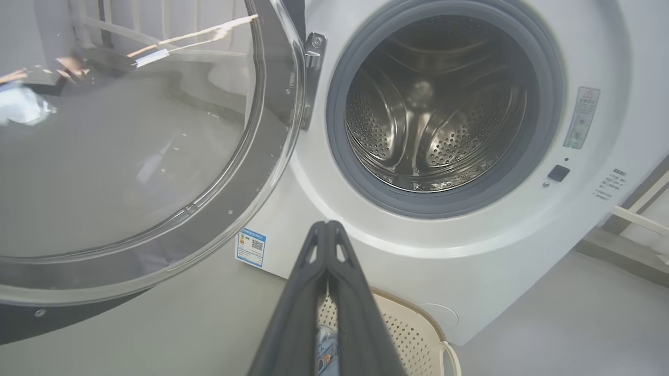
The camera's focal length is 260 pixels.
(1) The surface at (x=571, y=43) or the surface at (x=421, y=100), which one's closer?
Solution: The surface at (x=571, y=43).
(2) I'd like the distance from the camera to the surface at (x=608, y=271).
Solution: About 1046mm.
(3) Distance from camera to the surface at (x=411, y=66) minus distance to the surface at (x=312, y=57): what is it?
Solution: About 236mm.
(4) Is the surface at (x=428, y=332) in front of the surface at (x=457, y=107), as seen from the camera? Write 1 for yes and 0 for no.
Solution: 1
